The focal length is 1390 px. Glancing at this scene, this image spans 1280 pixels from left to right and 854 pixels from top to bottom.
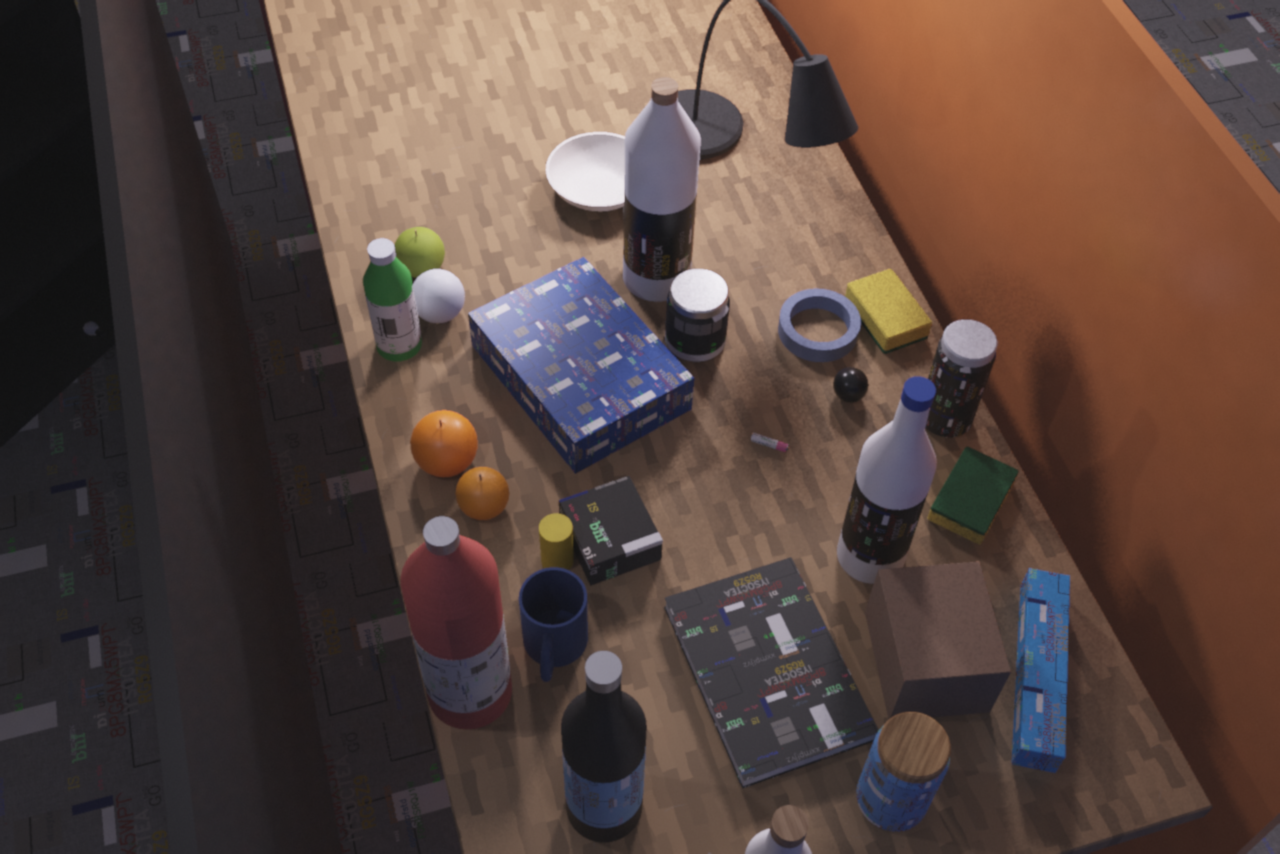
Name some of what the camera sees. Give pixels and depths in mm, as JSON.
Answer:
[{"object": "box", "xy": [936, 640], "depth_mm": 1382}, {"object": "book", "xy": [769, 672], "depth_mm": 1438}]

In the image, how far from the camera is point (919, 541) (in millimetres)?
1561

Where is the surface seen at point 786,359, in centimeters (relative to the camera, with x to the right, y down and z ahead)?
(18.1, -8.4, 171.5)

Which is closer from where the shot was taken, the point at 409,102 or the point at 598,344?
the point at 598,344

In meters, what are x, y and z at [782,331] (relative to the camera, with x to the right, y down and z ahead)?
(0.177, -0.118, 1.718)

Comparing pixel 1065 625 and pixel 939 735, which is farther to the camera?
pixel 1065 625

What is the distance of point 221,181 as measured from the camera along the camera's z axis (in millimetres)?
3209

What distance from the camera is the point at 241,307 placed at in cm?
293.2

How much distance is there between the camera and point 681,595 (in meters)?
1.490

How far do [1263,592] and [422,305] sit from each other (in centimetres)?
99.3

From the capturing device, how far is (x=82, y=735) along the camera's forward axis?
239.8cm

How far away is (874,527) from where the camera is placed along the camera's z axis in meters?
1.441

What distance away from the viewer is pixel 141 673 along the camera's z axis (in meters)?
2.469

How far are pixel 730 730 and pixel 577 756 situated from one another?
245 mm

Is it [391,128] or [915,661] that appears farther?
[391,128]

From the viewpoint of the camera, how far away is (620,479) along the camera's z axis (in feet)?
5.092

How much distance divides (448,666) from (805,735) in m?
0.370

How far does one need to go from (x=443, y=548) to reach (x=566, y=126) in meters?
0.938
